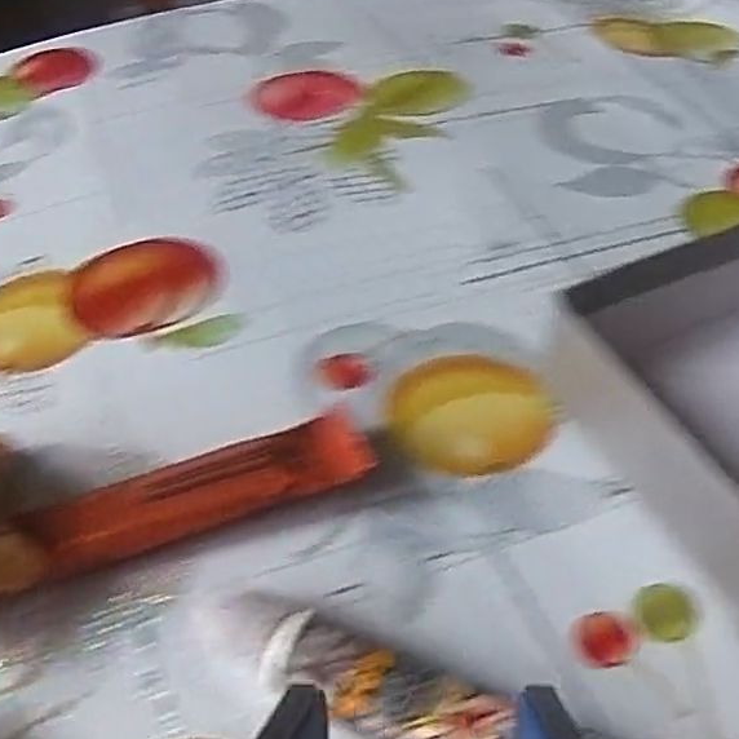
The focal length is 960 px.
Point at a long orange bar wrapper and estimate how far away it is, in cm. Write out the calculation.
Position in the image: (119, 521)
Edge pixels: (45, 547), (365, 438)
Size in the image = sqrt((365 - 45)**2 + (547 - 438)**2) = 338 px
Real size ~ 9.8 cm
Distance from the camera = focal length * real size / size in the image = 960 * 9.8 / 338 = 27.8 cm
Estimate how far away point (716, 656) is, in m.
0.251
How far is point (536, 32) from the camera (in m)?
0.504
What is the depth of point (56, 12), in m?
1.146
